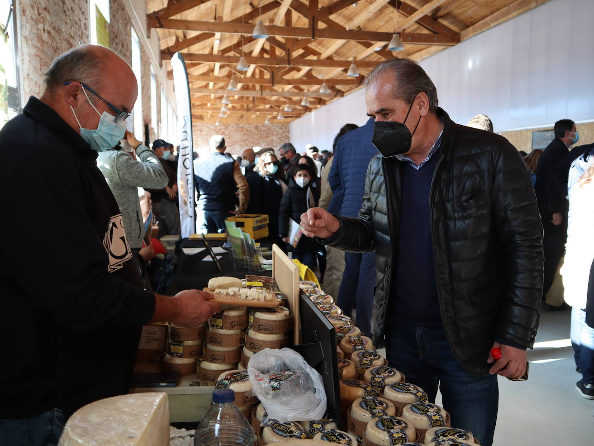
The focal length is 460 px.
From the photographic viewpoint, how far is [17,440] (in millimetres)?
1288

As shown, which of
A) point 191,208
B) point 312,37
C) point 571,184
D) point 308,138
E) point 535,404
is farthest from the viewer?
point 308,138

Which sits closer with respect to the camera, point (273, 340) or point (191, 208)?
point (273, 340)

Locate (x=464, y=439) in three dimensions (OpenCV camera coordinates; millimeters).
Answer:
(400, 517, 1104)

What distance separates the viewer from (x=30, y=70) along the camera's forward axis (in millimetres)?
2844

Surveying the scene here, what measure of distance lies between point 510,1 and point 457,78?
6.40 feet

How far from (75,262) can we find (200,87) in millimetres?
23940

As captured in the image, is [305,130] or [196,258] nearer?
[196,258]

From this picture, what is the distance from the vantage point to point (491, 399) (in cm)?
171

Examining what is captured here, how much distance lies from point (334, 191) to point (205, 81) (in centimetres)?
1528

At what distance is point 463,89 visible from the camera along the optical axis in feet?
33.2

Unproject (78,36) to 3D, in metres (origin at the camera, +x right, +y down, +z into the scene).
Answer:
(-1.87, -1.59, 3.97)

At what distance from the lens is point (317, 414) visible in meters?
1.26

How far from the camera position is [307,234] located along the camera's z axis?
185 centimetres

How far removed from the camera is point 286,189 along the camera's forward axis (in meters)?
6.31

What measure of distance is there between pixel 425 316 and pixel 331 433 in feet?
2.23

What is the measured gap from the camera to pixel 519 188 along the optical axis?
1.58m

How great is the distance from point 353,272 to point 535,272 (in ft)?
7.59

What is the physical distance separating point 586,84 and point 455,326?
7.03 meters

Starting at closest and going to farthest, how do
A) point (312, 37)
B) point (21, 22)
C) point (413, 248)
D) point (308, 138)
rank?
point (413, 248) < point (21, 22) < point (312, 37) < point (308, 138)

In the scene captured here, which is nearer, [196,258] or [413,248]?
[413,248]

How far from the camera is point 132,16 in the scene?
7196 millimetres

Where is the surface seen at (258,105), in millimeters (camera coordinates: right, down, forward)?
(-2164, -6531, 25730)
